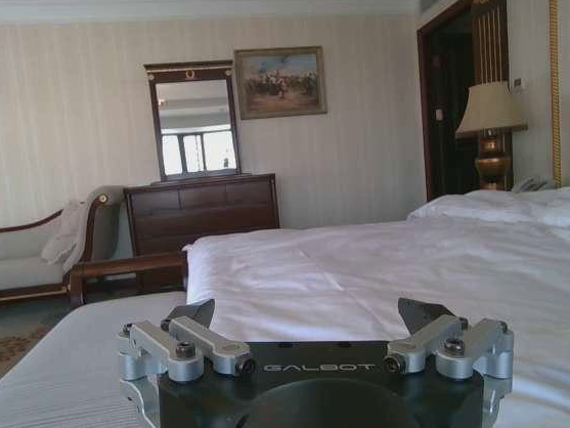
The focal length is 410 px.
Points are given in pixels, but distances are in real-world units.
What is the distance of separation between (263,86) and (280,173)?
0.792 metres

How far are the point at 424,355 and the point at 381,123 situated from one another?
3.922 m

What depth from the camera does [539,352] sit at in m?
0.486

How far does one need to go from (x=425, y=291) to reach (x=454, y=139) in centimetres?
336.7

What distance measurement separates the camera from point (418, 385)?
0.130 m

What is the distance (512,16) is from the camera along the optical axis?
2.650 metres

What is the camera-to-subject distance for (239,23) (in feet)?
11.630

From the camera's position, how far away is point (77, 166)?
3.396 meters

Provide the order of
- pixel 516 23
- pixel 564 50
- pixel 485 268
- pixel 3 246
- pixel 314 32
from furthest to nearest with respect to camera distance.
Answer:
pixel 314 32 > pixel 3 246 > pixel 516 23 > pixel 564 50 > pixel 485 268

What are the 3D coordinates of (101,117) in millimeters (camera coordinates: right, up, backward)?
(-1549, 819, -3402)

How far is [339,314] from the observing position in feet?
2.224

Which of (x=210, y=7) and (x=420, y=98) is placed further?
(x=420, y=98)

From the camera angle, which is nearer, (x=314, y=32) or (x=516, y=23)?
(x=516, y=23)

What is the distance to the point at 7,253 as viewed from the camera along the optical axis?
3.200 metres

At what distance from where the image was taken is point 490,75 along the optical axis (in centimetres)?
288.6

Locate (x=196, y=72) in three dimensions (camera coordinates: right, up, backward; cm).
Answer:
(-75.3, 121.5, -345.1)

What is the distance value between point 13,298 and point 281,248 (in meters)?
2.360

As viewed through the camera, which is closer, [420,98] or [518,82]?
[518,82]

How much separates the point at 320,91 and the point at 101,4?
1.986 meters

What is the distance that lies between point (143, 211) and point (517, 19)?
2909 millimetres

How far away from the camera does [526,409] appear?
1.255ft

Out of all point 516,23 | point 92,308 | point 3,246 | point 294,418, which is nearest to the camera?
point 294,418

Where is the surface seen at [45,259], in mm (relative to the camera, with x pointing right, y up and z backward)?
(-1751, -334, -2936)
